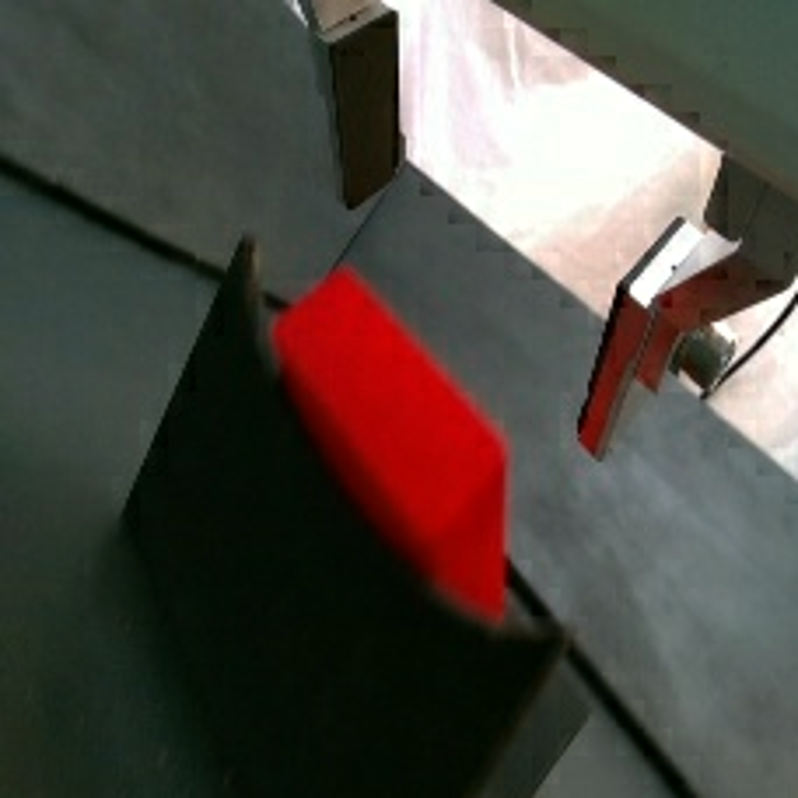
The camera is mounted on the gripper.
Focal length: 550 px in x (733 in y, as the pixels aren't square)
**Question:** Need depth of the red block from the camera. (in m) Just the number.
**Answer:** 0.12

